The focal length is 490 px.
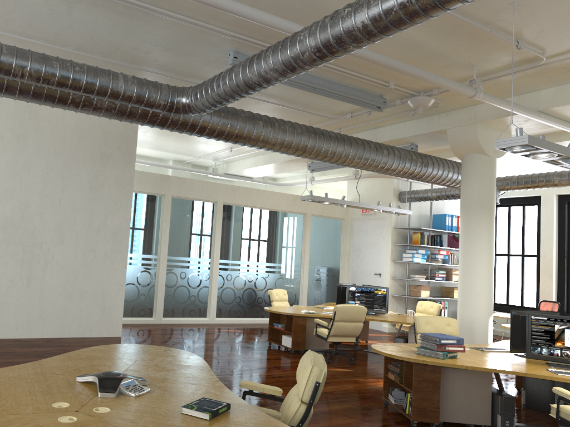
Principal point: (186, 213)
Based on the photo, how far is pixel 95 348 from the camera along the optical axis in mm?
4578

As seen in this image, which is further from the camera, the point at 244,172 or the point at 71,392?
the point at 244,172

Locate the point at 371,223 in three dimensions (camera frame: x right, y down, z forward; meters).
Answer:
(5.17, 0.27, 13.79)

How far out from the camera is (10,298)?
8.52m

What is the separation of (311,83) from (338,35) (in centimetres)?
348

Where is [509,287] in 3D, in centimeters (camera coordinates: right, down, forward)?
(928, 214, 1420)

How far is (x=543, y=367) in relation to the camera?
5.29 metres

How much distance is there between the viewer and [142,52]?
6.92 m

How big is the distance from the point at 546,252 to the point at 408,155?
24.7 feet

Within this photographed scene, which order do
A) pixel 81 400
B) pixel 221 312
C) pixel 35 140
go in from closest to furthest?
1. pixel 81 400
2. pixel 35 140
3. pixel 221 312

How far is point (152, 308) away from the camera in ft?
37.8

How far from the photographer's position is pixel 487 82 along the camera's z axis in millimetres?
7104

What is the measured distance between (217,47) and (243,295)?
7.62 m

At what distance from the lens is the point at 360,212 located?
1403cm

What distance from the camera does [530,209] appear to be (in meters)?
18.6

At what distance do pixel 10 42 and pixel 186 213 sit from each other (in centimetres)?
618

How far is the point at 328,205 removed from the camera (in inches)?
557

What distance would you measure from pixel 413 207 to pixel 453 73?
741 cm

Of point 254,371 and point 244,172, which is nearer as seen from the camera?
point 254,371

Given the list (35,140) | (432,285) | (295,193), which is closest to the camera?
(35,140)

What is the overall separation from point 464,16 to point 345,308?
15.5ft

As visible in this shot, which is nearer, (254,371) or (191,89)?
(191,89)

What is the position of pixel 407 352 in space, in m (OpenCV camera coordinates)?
(2.50, 1.58, 5.58)
